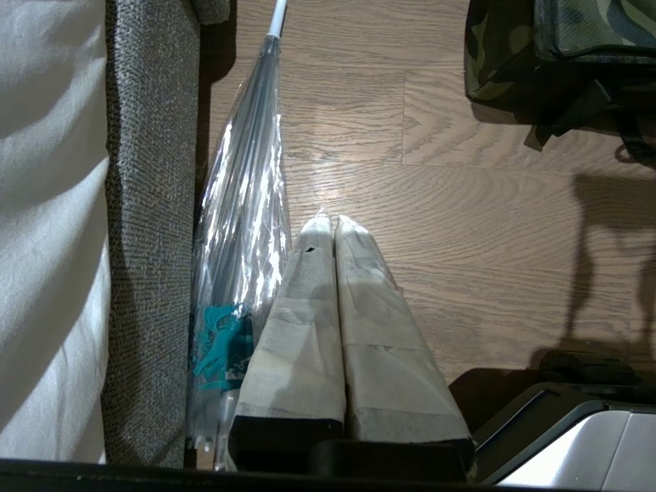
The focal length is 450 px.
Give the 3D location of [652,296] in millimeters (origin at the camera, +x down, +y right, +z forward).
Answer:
(69, 433, 629)

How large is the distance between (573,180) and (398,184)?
237 mm

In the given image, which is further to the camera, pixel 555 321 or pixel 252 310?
pixel 555 321

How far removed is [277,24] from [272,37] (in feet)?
0.068

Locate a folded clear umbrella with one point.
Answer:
(244,206)

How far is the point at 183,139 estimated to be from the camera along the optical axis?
0.424 metres

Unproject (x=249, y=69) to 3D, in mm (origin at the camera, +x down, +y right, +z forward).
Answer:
(-243, -109, 606)

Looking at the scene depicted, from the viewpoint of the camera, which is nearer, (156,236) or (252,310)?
(156,236)

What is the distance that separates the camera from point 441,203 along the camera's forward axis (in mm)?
616

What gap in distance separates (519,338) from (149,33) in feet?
1.857

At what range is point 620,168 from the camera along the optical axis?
632 millimetres

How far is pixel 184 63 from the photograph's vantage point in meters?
0.418

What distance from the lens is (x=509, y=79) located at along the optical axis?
544 millimetres

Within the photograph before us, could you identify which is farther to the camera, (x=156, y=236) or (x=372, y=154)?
(x=372, y=154)

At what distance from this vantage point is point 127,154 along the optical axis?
0.288 metres

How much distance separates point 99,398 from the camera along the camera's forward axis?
256 millimetres

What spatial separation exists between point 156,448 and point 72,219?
0.232m

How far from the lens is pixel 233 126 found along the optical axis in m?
0.585
